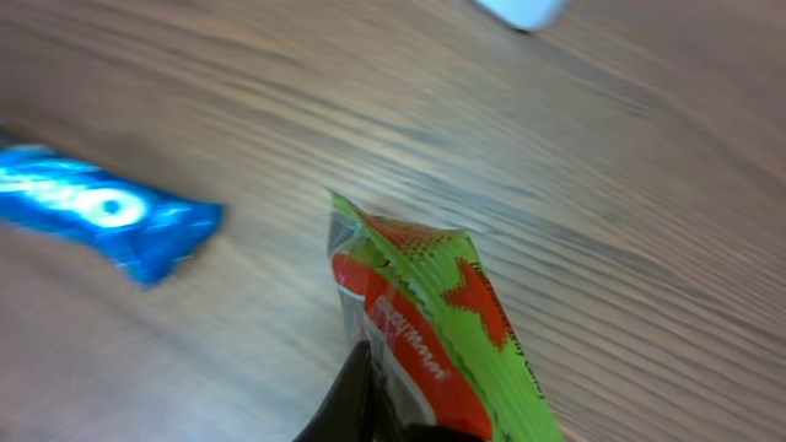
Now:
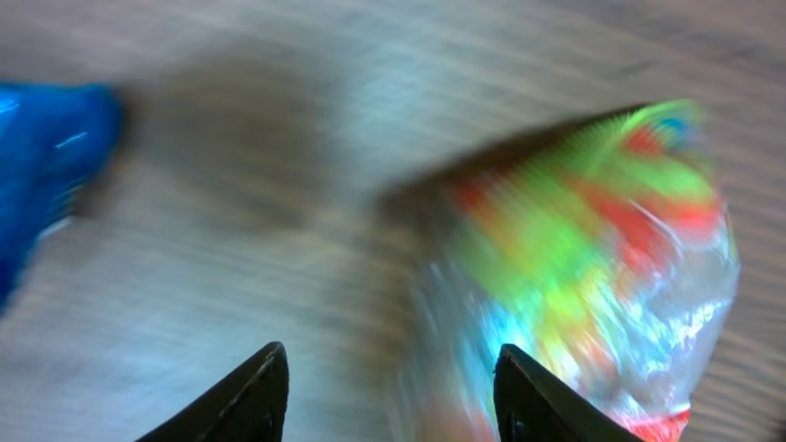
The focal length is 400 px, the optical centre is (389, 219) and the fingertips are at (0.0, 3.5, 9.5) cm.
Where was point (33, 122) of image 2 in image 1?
[193, 215]
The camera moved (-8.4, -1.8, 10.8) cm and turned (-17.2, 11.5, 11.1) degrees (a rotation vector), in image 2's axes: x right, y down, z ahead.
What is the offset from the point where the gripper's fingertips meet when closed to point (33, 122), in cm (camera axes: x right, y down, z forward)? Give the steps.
In image 1: (193, 215)
Lens distortion: small, but the shift is too small to rely on once the turn is undone
Estimated depth ~ 9.1 cm
Right of the camera = (x - centre x) * depth / focal length = (33 - 389) * 9.1 / 400 = -8.1 cm
Down from the camera = (y - centre y) * depth / focal length = (122 - 219) * 9.1 / 400 = -2.2 cm
Offset = (right, down, depth) - fingertips = (-8.1, -2.2, 9.1) - (0.0, 3.5, 9.5) = (-8.1, -5.7, -0.4) cm
Between the fingers? no
